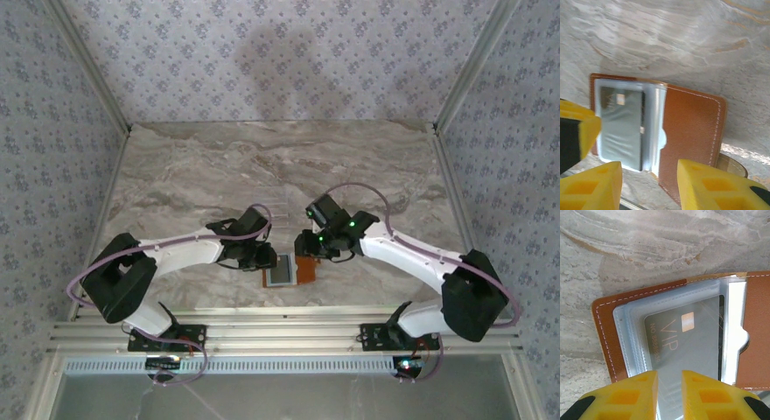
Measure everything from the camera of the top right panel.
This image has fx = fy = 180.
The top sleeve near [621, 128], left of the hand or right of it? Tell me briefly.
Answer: Easy: left.
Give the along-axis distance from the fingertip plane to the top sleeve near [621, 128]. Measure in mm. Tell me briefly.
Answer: Roughly 88 millimeters ahead of the tips.
